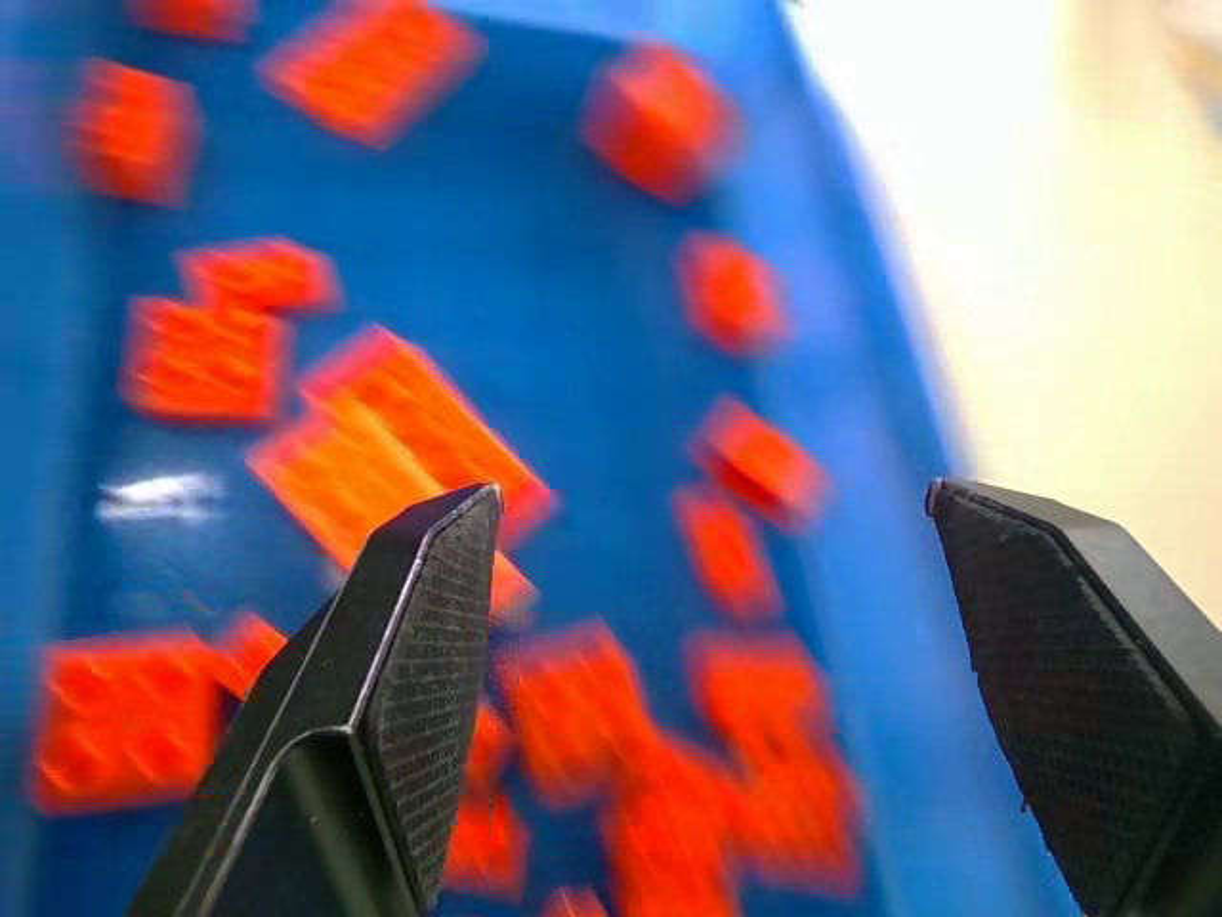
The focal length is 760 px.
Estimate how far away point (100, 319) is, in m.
0.17
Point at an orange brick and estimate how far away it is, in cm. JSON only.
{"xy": [745, 453], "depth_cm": 21.0}
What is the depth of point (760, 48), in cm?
23.3
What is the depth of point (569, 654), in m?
0.17
